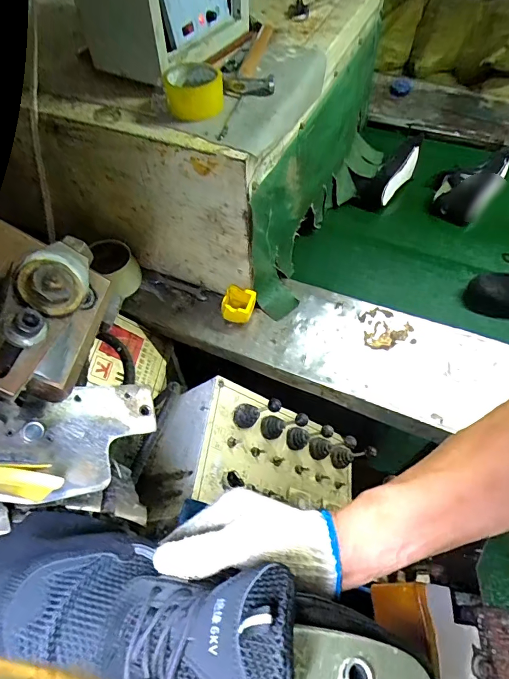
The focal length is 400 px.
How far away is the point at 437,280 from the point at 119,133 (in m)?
0.779

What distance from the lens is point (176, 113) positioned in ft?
2.283

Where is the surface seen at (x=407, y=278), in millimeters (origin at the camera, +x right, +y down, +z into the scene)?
(386, -154, 1020)

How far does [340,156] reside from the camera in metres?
1.046

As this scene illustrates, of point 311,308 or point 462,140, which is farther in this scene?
point 462,140

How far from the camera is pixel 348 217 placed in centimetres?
109.7

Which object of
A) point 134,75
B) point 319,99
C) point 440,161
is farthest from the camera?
point 440,161

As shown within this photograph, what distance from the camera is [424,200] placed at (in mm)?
1132

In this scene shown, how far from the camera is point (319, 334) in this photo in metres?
0.845

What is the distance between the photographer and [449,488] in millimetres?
301

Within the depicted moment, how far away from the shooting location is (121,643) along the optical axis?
0.785 ft

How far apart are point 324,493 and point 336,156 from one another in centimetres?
81.0

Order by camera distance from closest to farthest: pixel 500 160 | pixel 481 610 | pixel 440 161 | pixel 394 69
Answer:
pixel 481 610 → pixel 500 160 → pixel 440 161 → pixel 394 69

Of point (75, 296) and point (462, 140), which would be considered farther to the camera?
point (462, 140)

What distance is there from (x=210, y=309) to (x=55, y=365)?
61.1 centimetres

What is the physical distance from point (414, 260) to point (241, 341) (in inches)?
20.73

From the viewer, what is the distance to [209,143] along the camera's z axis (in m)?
0.632

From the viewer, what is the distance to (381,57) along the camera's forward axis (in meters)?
2.086

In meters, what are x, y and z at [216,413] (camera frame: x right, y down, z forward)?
(-0.060, 0.117, 0.642)

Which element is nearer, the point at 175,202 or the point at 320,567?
the point at 320,567

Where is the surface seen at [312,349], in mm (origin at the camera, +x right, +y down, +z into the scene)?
(117, 21, 823)

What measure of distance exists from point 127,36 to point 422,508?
810 mm

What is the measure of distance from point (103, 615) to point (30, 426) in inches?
4.98
